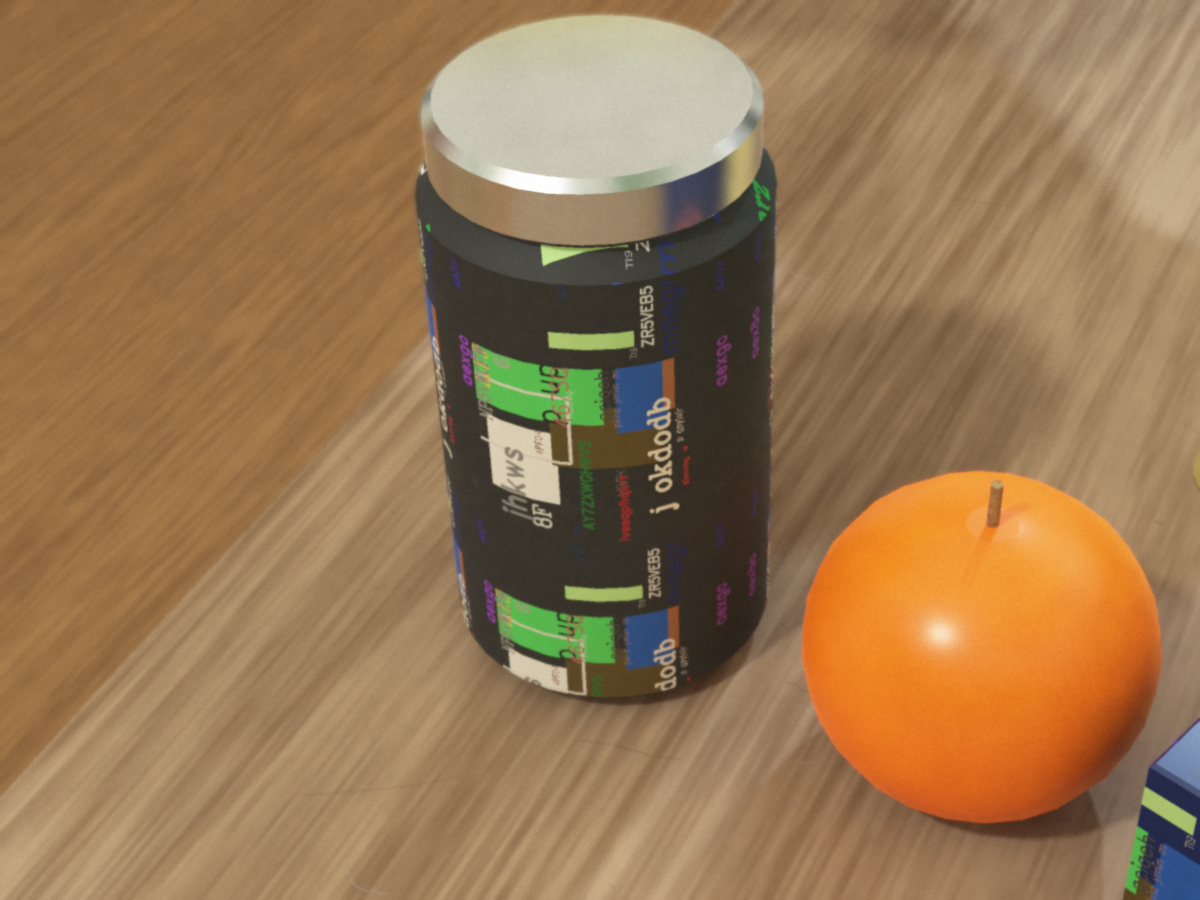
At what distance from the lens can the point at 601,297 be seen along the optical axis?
38.0cm

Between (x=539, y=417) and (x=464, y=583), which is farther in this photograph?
(x=464, y=583)

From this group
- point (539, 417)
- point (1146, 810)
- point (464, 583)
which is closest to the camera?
point (1146, 810)

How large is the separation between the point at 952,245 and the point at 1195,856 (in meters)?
0.26

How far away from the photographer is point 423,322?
2089 millimetres

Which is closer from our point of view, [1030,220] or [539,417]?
[539,417]

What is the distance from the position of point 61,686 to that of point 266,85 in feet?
3.26

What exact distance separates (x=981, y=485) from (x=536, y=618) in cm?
9.9

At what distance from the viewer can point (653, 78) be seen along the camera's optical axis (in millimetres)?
396

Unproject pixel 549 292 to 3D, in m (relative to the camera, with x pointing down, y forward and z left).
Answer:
(-0.029, 0.381, 0.009)

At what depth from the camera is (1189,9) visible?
68.9cm

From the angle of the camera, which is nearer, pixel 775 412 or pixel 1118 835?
pixel 1118 835

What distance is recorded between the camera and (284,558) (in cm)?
49.6

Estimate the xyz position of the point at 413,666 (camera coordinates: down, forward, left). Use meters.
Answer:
(0.049, 0.467, 0.042)

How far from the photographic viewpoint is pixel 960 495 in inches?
16.00

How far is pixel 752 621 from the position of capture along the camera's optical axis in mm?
459

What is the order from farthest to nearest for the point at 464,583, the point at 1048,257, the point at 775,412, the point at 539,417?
1. the point at 1048,257
2. the point at 775,412
3. the point at 464,583
4. the point at 539,417

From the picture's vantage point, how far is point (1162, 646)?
46.3cm

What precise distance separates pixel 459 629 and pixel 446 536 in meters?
0.03

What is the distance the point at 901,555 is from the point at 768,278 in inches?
2.38

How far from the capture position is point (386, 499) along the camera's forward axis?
511 mm

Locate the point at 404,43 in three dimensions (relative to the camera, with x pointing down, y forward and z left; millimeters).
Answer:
(-503, 2541, 242)

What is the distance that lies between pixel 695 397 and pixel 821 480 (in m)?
0.12
